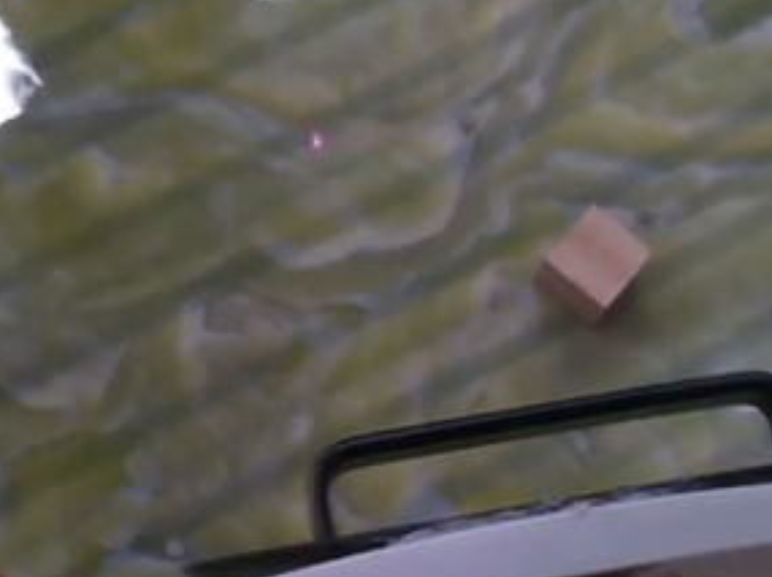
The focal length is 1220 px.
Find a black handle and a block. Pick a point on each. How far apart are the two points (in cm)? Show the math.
Black handle: pixel (754, 388), depth ≈ 48.6 cm
Block: pixel (599, 255), depth ≈ 46.7 cm
Offset across the image ≈ 8.2 cm
Depth offset = 48.6 − 46.7 = 1.9 cm
Distance = √(offset across the image² + depth offset²) = √(8.2² + 1.9²) = 8.4 cm
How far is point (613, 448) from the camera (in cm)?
48.3
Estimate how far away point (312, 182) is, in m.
0.501
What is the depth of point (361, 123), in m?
0.506
